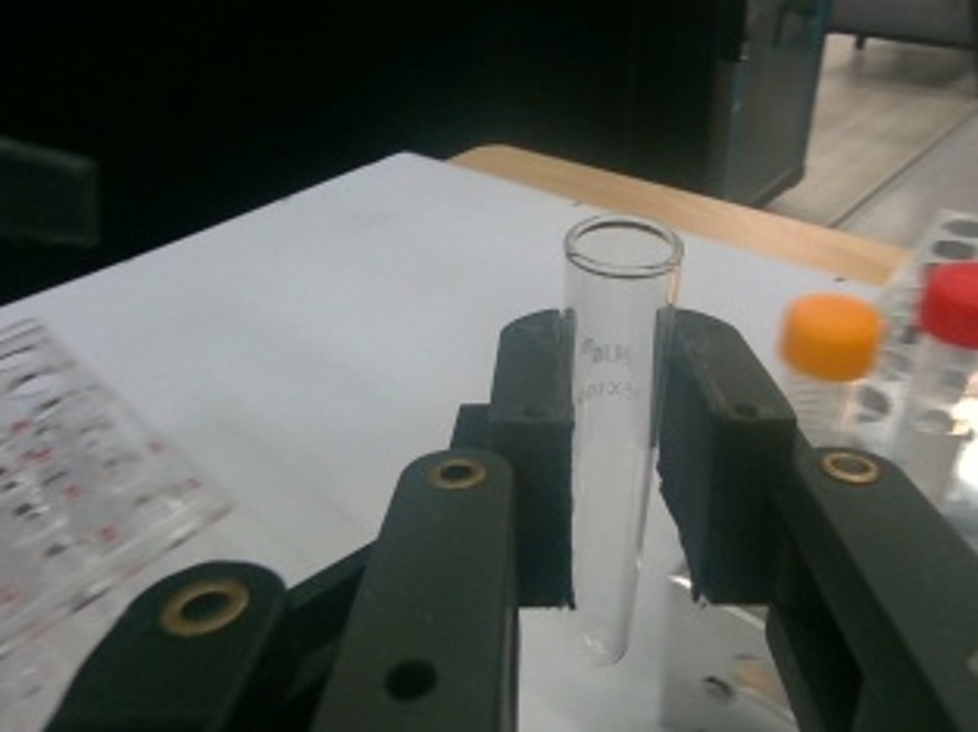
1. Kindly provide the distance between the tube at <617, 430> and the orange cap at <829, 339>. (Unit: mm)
73 mm
